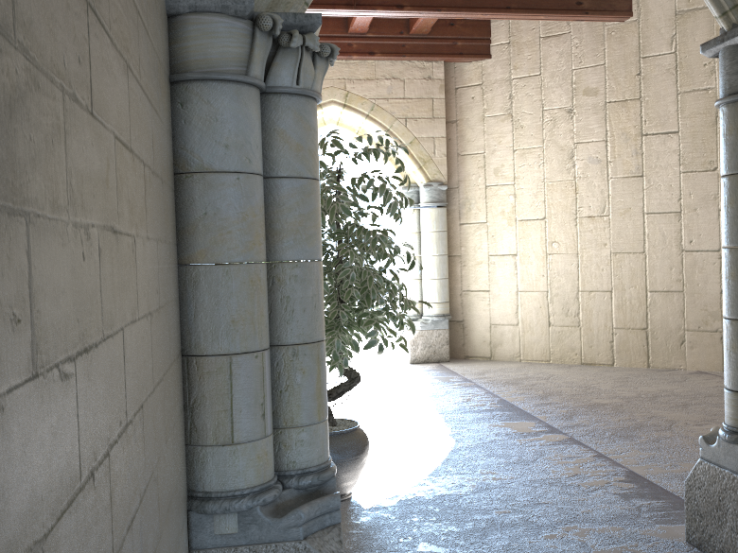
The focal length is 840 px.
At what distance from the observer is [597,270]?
24.7 feet

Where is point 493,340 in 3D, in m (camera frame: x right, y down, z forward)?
(1.22, 0.63, 8.19)

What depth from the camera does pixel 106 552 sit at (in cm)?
100

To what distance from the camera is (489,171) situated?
814 centimetres

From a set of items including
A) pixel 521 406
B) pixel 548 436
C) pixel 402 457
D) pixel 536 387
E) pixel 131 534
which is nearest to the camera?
pixel 131 534

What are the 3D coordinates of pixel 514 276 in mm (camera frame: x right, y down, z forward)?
(1400, 0, 8027)

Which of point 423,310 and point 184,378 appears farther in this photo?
point 423,310

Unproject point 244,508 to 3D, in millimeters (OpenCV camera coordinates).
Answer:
(-317, 593, 2149)

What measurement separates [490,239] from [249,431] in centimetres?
622

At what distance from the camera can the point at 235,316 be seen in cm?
215

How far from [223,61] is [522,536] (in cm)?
202

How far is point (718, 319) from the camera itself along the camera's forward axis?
6.91 meters

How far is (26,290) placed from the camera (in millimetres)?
692

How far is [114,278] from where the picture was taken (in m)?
1.15

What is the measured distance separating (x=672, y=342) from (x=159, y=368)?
248 inches

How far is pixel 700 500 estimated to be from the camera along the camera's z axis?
2848 millimetres

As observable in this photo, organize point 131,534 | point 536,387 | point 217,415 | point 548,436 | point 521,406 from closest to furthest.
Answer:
point 131,534 < point 217,415 < point 548,436 < point 521,406 < point 536,387

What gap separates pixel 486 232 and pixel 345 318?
491cm

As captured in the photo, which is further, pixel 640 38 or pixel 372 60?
pixel 372 60

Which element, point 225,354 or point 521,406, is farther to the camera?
point 521,406

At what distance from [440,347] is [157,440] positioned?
6.71 metres

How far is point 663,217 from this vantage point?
7152 mm

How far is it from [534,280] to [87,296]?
23.6ft
